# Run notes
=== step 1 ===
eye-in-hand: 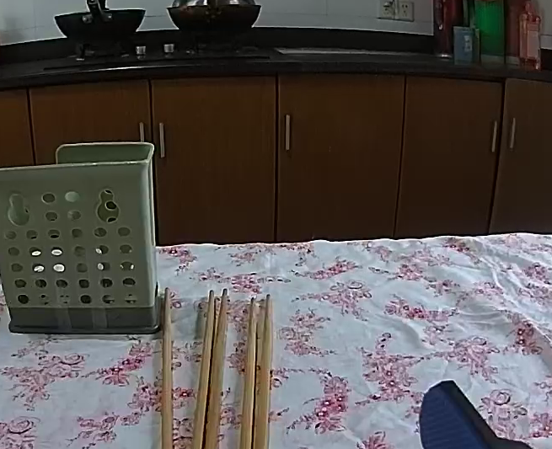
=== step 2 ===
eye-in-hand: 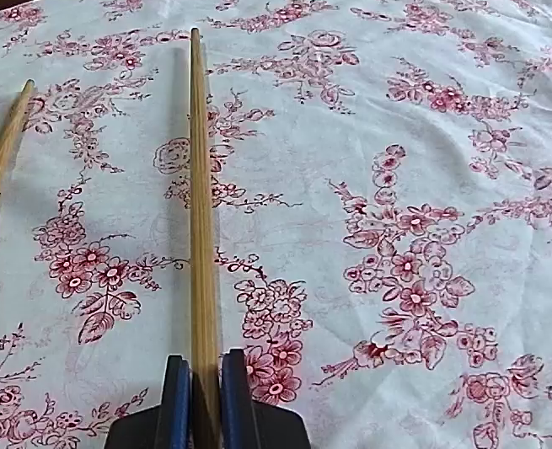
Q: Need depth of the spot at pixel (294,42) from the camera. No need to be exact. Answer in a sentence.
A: It's about 252 mm away.
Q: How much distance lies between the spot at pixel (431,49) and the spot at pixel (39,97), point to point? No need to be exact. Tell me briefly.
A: Looks like 196 mm.
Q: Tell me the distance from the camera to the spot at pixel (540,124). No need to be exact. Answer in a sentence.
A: It's 213 mm away.
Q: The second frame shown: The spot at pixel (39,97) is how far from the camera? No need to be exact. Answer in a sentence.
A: The camera is 219 mm from the spot at pixel (39,97).
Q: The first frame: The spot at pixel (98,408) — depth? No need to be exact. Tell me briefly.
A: Approximately 315 mm.
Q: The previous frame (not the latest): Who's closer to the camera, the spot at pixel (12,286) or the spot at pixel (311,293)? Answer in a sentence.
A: It looks like the spot at pixel (12,286) is nearer.
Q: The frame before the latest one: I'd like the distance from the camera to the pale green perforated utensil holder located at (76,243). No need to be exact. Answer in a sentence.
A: I'd say 372 mm.
